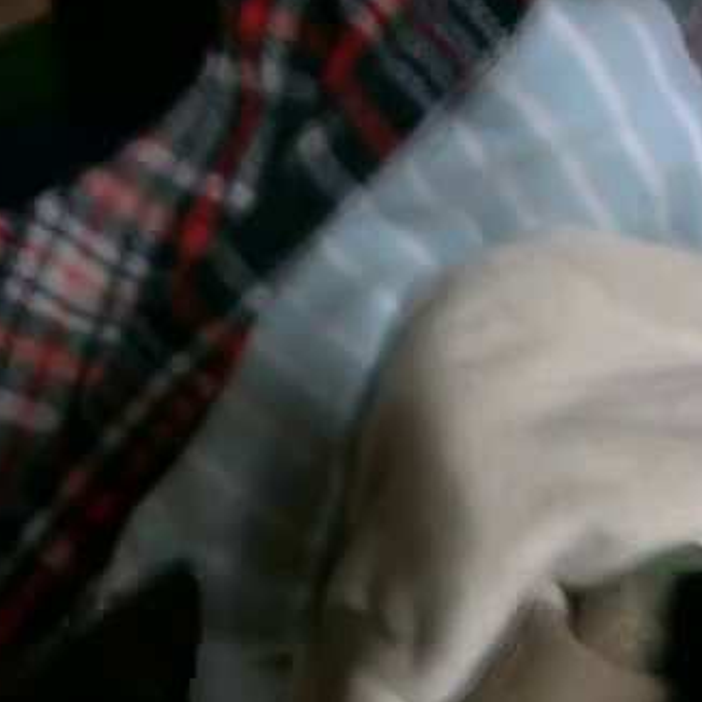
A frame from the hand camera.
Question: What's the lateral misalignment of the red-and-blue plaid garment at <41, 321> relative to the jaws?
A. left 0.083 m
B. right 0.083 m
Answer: A

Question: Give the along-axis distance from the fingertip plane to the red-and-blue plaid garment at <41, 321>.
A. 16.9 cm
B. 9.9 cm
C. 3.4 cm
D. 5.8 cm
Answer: D

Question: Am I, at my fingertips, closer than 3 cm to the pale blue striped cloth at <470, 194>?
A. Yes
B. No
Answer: B

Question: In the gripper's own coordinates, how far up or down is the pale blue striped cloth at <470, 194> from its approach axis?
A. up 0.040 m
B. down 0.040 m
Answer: A

